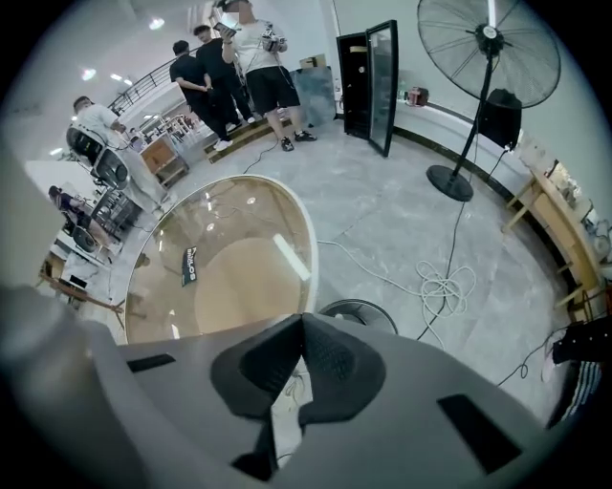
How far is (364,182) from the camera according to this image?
0.908 metres

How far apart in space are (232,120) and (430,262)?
9.793ft

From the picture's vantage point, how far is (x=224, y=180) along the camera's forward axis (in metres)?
0.403

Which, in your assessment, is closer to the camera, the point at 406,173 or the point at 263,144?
the point at 406,173

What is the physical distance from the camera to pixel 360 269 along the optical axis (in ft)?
2.028

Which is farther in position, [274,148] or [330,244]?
[274,148]

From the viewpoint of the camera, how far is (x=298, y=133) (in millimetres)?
1377

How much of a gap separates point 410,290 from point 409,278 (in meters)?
0.057

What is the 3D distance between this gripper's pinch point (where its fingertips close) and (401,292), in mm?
620

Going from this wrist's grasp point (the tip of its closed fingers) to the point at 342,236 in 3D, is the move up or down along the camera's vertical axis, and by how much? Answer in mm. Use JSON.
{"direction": "up", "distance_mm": 71}

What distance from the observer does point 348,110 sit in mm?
1169

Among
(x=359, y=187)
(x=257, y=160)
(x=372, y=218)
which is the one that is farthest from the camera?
(x=257, y=160)

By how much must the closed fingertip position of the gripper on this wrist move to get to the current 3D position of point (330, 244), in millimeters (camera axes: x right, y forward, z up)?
(142, 612, 32)

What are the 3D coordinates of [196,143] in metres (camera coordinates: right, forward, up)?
(-1.787, 1.797, 1.608)

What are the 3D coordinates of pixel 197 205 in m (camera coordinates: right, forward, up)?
(-0.370, 0.429, 0.119)

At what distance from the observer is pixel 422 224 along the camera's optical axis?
2.170 ft

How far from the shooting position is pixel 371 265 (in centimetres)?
61.6

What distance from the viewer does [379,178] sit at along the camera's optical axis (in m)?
0.910

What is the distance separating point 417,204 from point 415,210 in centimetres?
5.8

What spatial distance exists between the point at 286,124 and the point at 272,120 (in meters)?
0.997

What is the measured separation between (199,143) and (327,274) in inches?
110.94

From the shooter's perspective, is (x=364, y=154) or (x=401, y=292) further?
(x=364, y=154)

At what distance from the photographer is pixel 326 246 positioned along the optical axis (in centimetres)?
71.4

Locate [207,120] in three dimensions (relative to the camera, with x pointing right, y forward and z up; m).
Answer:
(-1.275, 1.351, 1.577)

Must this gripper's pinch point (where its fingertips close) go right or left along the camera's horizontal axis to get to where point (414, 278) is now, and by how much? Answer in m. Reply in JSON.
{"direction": "right", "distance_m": 0.504}

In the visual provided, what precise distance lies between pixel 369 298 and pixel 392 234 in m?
0.353

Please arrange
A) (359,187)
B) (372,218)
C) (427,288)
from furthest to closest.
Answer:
(359,187) → (372,218) → (427,288)
